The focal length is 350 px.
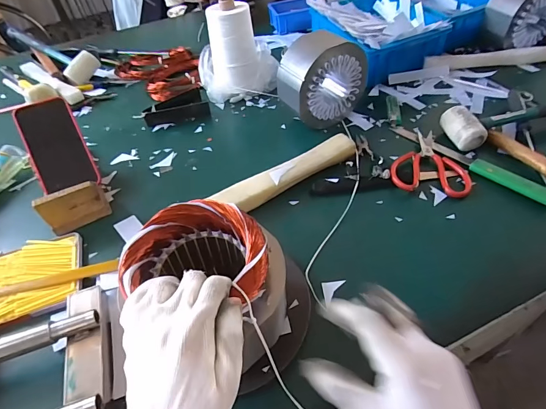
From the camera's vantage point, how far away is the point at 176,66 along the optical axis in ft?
2.72

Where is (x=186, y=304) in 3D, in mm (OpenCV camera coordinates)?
(-61, 72, 248)

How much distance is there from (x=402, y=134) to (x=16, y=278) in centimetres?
62.4

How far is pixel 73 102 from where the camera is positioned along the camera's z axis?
758 mm

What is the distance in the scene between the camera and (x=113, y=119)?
0.72 metres

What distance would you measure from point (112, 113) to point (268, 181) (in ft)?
1.42

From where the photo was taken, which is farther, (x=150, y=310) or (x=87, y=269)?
(x=87, y=269)

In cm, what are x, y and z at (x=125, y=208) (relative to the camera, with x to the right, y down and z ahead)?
(-23.4, 0.6, 55.5)

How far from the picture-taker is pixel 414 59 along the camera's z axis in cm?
70.2

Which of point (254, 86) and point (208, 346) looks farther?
point (254, 86)

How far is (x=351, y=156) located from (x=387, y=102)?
7.28 inches

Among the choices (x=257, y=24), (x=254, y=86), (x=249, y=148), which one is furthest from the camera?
(x=257, y=24)

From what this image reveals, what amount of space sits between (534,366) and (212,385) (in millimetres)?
1112

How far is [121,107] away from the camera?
75.4cm

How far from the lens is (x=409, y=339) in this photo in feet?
0.80

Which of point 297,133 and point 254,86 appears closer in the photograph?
point 297,133

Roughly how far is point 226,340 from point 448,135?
0.51 meters

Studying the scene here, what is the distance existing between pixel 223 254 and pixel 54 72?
0.71 m

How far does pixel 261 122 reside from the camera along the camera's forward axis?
2.228 ft

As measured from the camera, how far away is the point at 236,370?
24.0 centimetres

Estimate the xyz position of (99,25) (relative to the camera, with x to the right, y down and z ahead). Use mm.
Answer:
(-1212, -1248, 2436)

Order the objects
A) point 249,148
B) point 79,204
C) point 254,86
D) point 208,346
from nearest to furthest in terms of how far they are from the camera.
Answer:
point 208,346 < point 79,204 < point 249,148 < point 254,86

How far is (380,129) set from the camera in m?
0.63
